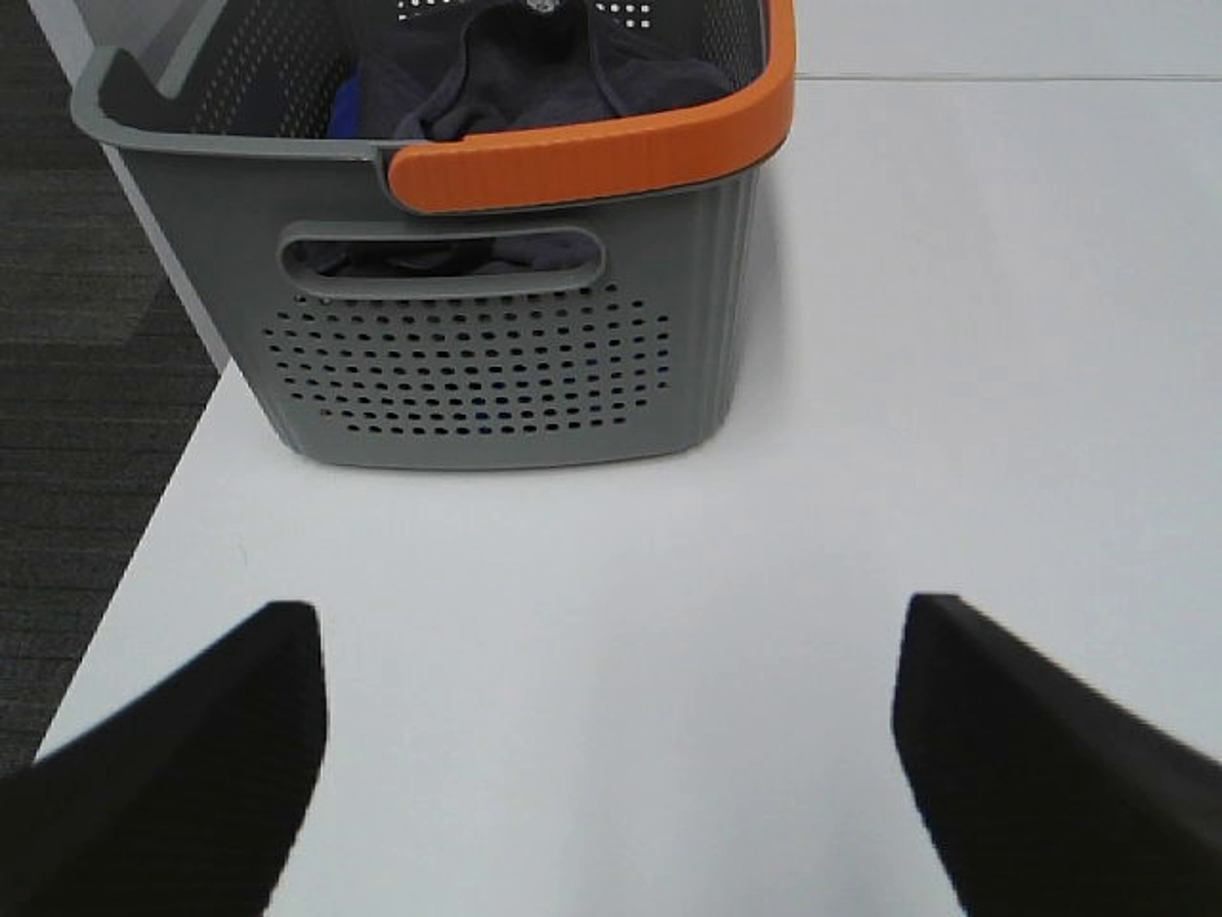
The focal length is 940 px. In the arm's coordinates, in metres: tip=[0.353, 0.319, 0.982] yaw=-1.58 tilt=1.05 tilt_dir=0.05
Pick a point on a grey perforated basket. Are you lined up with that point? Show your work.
Grey perforated basket: pixel (499, 365)
Going straight down, the gripper lands: below the image
Offset right in the image ≈ -0.057 m
Offset up in the image ≈ 0.214 m
Image right, in the arm's axes = (cos(yaw), sin(yaw)) = (cos(-1.58), sin(-1.58)) = (-0.009, -1.000)
Image up, in the arm's axes = (-sin(yaw), cos(yaw)) = (1.000, -0.009)
Move = offset right · image right + offset up · image up = -0.057 · (-0.009, -1.000) + 0.214 · (1.000, -0.009) = (0.215, 0.055) m
Goal = tip + move = (0.353, 0.319) + (0.215, 0.055) = (0.568, 0.374) m
Distance to move = √(0.215² + 0.055²) = 0.222 m
Lined up (within 0.02 m)? 0.222 ≥ 0.02, so no
